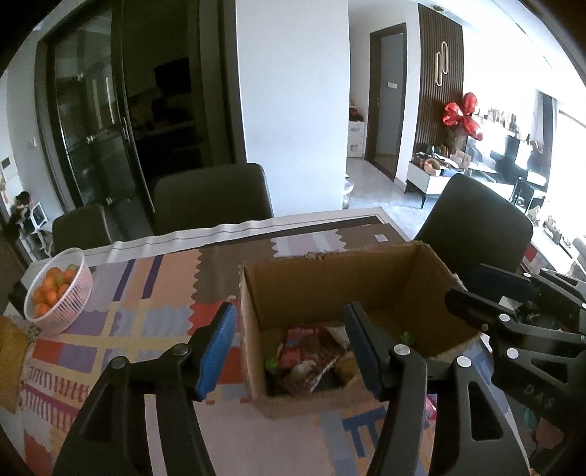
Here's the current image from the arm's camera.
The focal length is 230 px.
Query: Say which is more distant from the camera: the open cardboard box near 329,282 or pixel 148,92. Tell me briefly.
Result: Pixel 148,92 is further away.
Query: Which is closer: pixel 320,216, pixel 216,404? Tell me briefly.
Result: Pixel 216,404 is closest.
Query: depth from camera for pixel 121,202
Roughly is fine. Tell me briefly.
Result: Close to 131 cm.
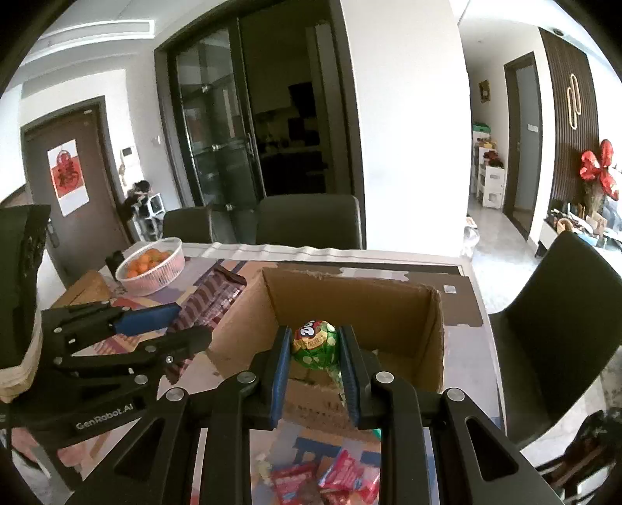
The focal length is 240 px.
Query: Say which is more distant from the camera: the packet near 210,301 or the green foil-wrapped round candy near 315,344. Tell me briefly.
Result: The packet is further away.
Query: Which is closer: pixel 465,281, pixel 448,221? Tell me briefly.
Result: Pixel 465,281 is closest.
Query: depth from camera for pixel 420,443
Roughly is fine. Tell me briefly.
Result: Close to 5 cm.
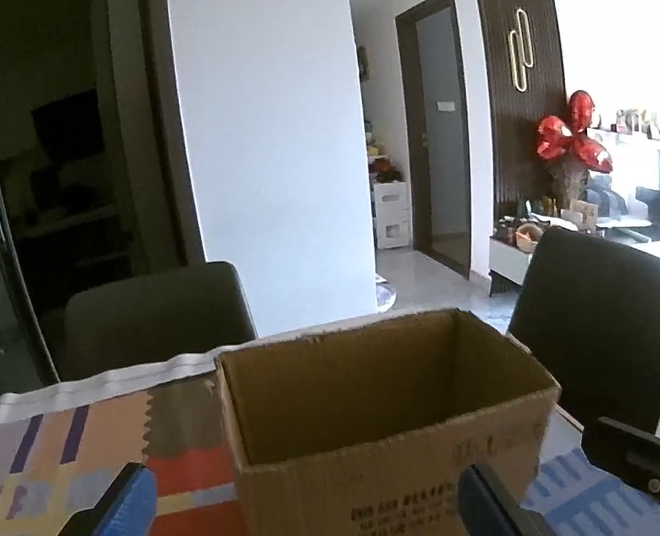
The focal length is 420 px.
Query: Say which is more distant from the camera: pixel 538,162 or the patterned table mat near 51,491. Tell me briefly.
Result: Pixel 538,162 is further away.
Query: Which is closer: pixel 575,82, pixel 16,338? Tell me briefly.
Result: Pixel 16,338 is closest.
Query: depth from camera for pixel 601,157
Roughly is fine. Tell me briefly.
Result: Close to 218 cm.
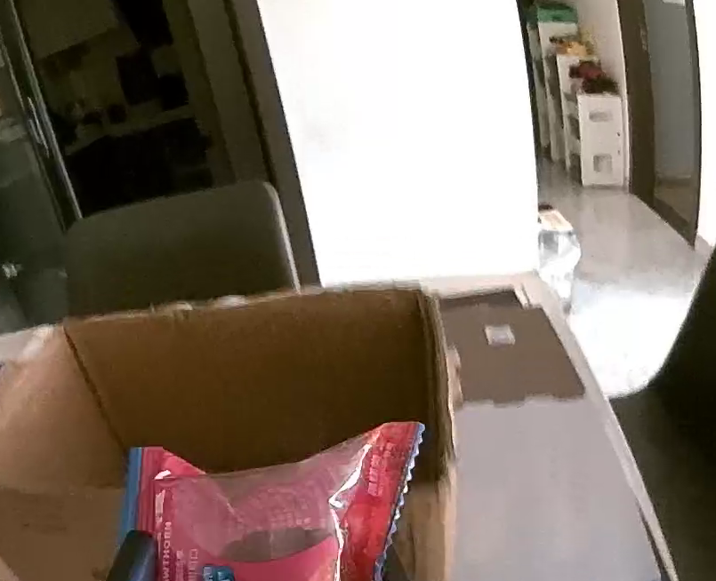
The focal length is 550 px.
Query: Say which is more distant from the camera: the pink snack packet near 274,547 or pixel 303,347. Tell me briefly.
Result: Pixel 303,347 is further away.
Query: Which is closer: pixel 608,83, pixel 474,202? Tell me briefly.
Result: Pixel 474,202 is closest.
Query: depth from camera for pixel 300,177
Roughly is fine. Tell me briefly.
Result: Close to 138 cm.
